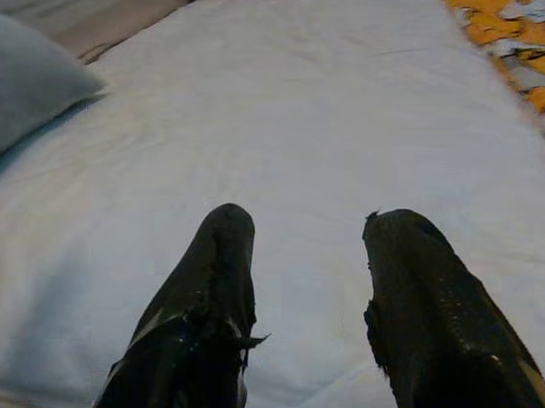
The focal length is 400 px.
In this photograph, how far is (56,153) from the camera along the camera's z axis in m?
0.506

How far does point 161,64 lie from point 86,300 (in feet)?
1.773

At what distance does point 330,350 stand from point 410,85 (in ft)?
1.403

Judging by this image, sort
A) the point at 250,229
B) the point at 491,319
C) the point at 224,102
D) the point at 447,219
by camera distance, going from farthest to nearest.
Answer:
1. the point at 224,102
2. the point at 447,219
3. the point at 250,229
4. the point at 491,319

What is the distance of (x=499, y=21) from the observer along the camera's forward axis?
0.720 metres

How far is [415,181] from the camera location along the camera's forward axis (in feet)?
1.312

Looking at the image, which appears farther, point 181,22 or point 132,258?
point 181,22

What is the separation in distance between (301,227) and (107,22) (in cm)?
79.8

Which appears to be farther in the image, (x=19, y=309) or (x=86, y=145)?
(x=86, y=145)

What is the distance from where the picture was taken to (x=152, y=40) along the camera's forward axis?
874mm

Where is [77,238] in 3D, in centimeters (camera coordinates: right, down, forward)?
(-18.4, 3.3, 38.5)

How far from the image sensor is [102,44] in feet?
2.830

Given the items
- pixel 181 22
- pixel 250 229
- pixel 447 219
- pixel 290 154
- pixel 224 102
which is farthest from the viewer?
pixel 181 22

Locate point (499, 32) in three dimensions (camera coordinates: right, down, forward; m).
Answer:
(0.387, -0.294, 0.674)

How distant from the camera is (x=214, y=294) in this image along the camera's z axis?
6.8cm

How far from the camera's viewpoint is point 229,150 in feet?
1.577

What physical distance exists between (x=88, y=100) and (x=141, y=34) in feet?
1.228

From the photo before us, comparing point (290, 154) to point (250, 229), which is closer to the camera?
point (250, 229)

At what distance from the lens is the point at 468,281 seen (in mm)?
68

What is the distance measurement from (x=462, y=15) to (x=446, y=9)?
77mm

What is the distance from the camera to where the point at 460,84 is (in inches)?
21.82

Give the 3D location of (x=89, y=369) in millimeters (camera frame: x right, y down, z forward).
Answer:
(-141, 128, 316)

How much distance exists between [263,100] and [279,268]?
324mm
